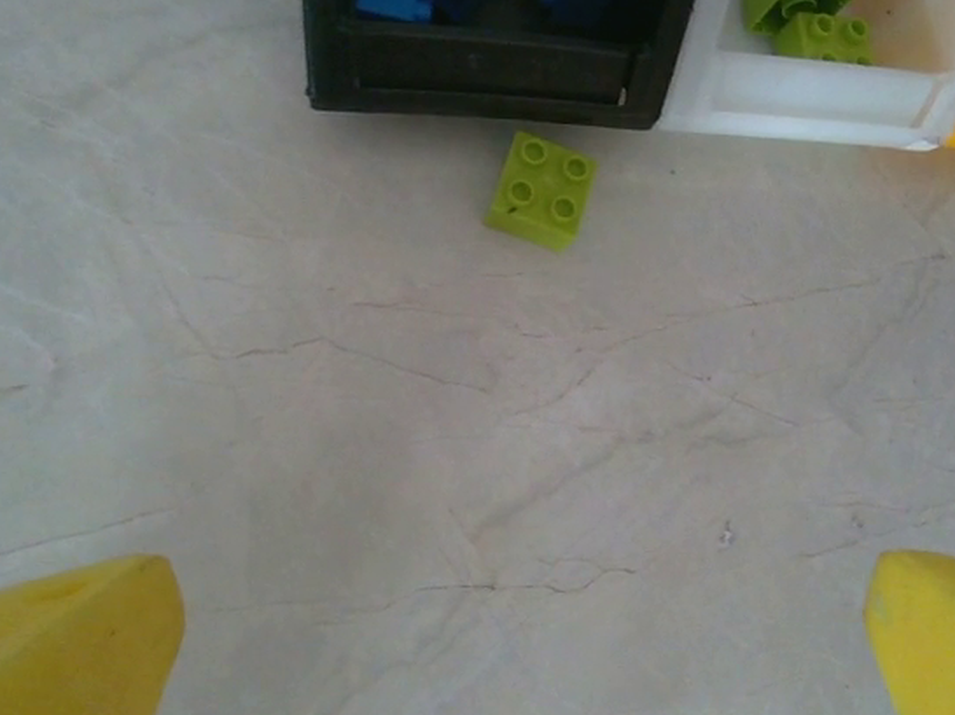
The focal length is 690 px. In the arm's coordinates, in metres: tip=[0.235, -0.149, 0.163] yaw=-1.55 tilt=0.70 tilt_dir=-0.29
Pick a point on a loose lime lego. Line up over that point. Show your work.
Loose lime lego: at (544, 191)
Where the gripper would land: (411, 522)
Error right in the image ≈ 0.041 m
Error up in the image ≈ 0.113 m
Image right, in the arm's axes = (cos(yaw), sin(yaw)) = (cos(-1.55), sin(-1.55)) = (0.021, -1.000)
Image up, in the arm's axes = (-sin(yaw), cos(yaw)) = (1.000, 0.021)
Move = error right × image right + error up × image up = 0.041 × (0.021, -1.000) + 0.113 × (1.000, 0.021) = (0.114, -0.039) m
Goal = tip + move = (0.235, -0.149) + (0.114, -0.039) = (0.349, -0.188) m
Length of the move = √(0.114² + (-0.039)²) = 0.120 m
Lined up before moving (within 0.02 m)? 0.120 ≥ 0.02, so no
